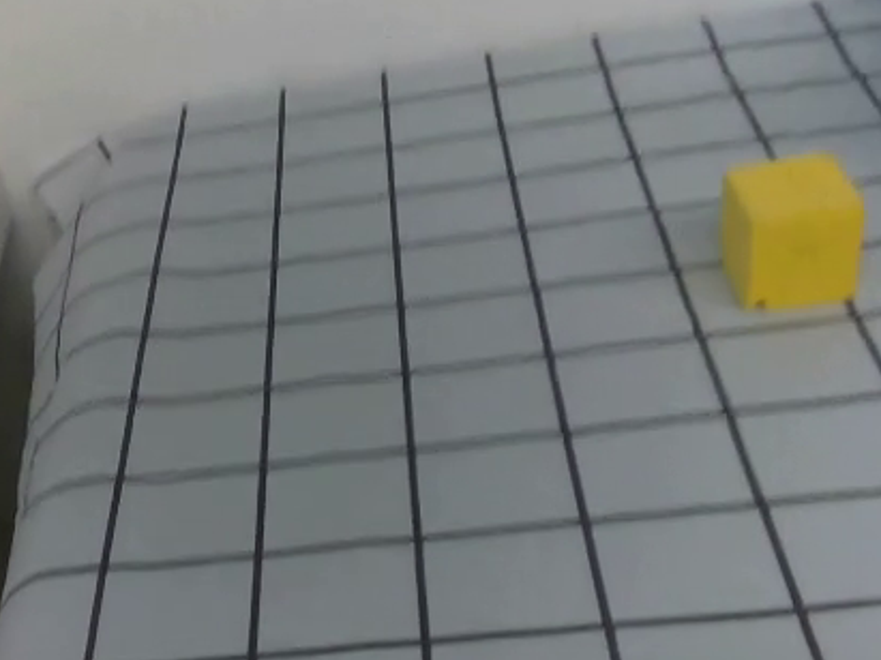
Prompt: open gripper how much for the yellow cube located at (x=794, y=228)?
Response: 5 cm

